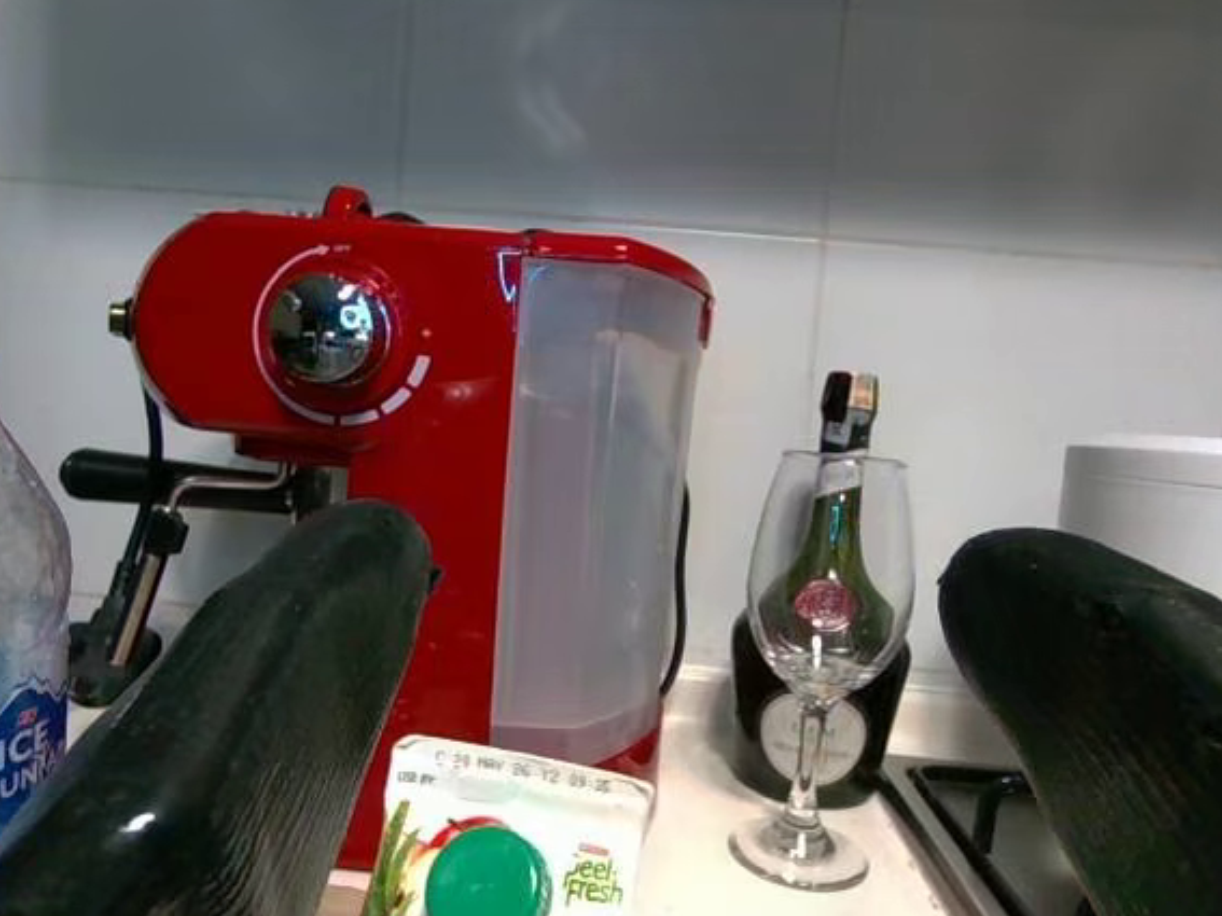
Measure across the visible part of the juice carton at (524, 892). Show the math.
Physical span ≈ 6.3 cm
Edges: (375, 868), (628, 909)
Span in pixels = √((628 - 375)² + (909 - 868)²) = 256 px
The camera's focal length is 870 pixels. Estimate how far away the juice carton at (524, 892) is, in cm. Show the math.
Depth = focal length × physical span / span in pixels = 870 × 6.3 / 256 = 21.4 cm
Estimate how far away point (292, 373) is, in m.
0.35
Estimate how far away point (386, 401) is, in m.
0.36
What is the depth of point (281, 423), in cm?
36.2
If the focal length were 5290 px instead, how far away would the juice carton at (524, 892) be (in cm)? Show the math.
Depth = focal length × physical span / span in pixels = 5290 × 6.3 / 256 = 130.2 cm
